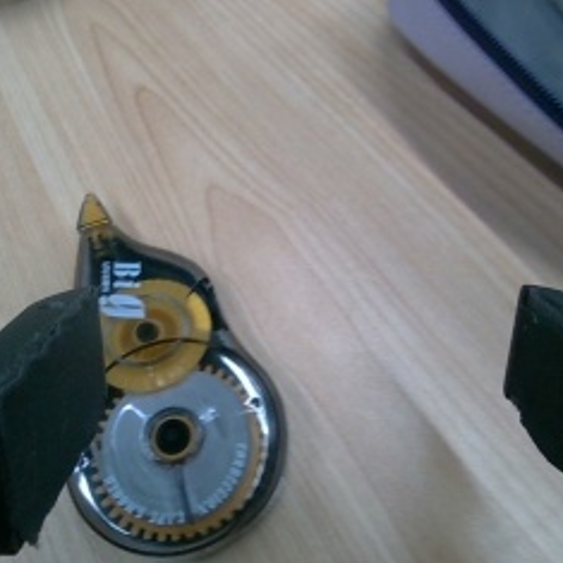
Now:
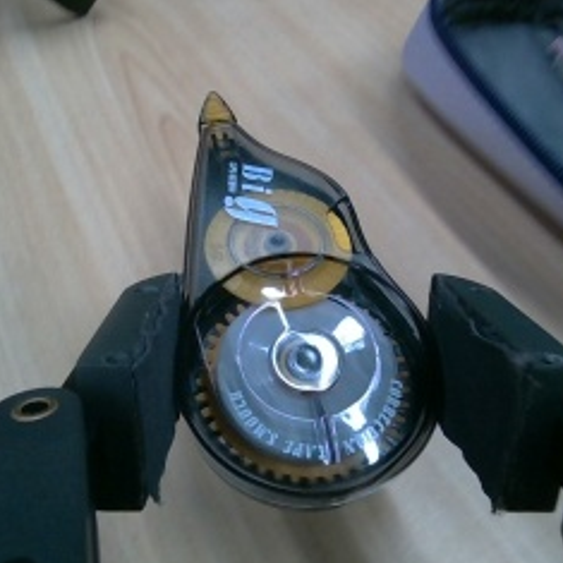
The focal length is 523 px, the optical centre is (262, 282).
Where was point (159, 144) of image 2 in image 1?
[134, 118]
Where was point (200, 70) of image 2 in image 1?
[174, 35]
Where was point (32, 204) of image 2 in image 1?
[5, 191]
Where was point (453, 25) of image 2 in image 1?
out of view
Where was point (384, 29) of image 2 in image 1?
out of view
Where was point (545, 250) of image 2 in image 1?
[549, 200]
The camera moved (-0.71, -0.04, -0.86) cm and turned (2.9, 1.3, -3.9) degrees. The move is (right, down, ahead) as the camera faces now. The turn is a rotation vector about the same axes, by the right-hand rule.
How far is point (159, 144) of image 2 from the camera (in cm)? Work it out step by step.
Same point in image 1: (134, 118)
Lens distortion: small
Without the rotation = (134, 118) rotated by (-2.9, -1.3, 3.9) degrees = (134, 137)
Disparity in x = 134 - 159 = -25 px
Pixels from centre = 134 - 262 = -128 px
Depth = (focal length × move right - pixels from centre × move ahead) / disparity = (523 × (-0.71) - (-128) × (-0.86)) / (-25) = (-371.33 - 110.08) / (-25) = -481.41 / (-25) = 19.3 cm
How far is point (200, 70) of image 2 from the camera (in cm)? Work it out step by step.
Same point in image 1: (174, 35)
Lens distortion: small
Without the rotation = (174, 35) rotated by (-2.9, -1.3, 3.9) degrees = (180, 60)
Disparity in x = 180 - 200 = -20 px
Pixels from centre = 180 - 262 = -82 px
Depth = (focal length × move right - pixels from centre × move ahead) / disparity = (523 × (-0.71) - (-82) × (-0.86)) / (-20) = (-371.33 - 70.52) / (-20) = -441.85 / (-20) = 22.1 cm
